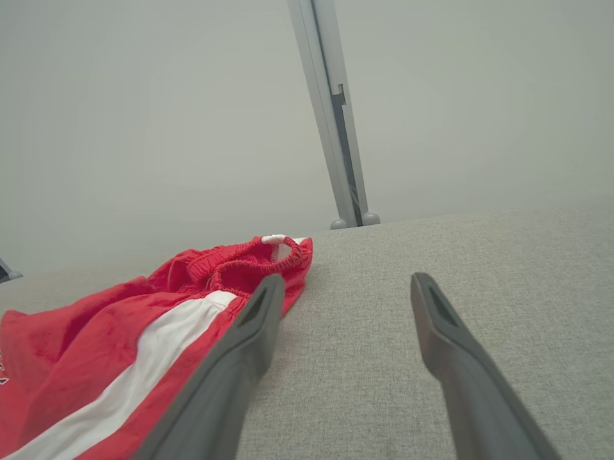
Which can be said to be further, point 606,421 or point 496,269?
point 496,269

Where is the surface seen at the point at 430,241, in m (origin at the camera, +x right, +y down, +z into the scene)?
(0.131, 0.011, 0.326)

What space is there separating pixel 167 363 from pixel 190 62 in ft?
1.973

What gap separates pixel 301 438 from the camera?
6.70 inches

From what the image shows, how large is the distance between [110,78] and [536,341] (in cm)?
80.2

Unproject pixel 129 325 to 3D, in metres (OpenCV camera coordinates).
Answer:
(-0.107, 0.058, 0.199)

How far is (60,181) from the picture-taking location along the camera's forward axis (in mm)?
804

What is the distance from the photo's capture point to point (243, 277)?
257 millimetres

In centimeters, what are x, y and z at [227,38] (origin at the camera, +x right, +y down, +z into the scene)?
(-13.8, -33.8, 59.5)

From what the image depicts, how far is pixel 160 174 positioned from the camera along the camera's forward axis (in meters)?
0.751

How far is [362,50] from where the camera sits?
0.570m

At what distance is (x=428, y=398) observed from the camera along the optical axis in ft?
0.556

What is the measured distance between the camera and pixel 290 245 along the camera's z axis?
0.267m

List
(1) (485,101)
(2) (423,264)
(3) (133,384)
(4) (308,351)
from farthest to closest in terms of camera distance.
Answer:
(1) (485,101) > (2) (423,264) > (4) (308,351) > (3) (133,384)

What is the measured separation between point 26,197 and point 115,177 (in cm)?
26.8

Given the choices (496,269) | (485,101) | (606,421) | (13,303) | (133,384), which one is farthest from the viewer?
(485,101)

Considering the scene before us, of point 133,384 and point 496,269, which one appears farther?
point 496,269

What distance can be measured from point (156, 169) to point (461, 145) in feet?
2.133

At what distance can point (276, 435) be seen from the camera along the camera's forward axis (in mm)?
176

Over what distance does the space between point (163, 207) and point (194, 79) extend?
0.993 feet

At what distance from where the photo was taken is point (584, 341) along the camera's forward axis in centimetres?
17.3

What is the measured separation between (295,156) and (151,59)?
1.025ft

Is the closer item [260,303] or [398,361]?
[260,303]
